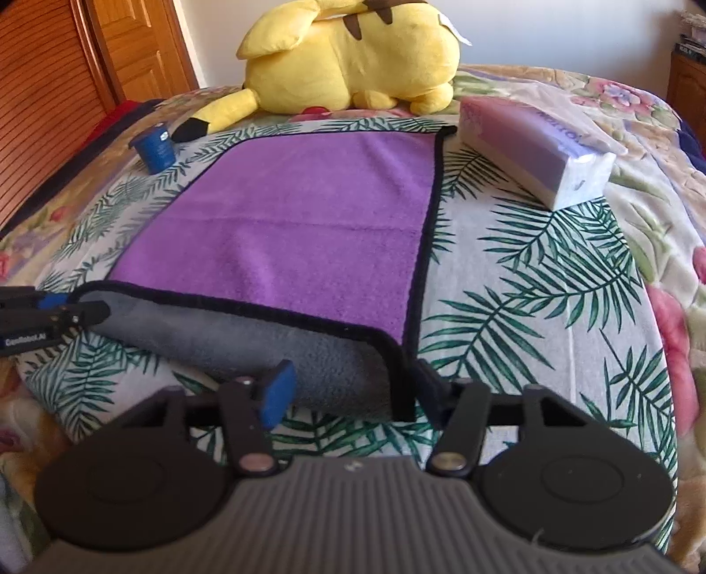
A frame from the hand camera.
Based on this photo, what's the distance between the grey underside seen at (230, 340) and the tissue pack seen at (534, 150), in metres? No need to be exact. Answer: About 0.26 m, straight-line.
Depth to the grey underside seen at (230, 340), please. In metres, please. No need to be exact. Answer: Close to 0.17 m.
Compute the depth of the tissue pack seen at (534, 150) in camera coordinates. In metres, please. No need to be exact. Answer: Somewhere near 0.22 m.
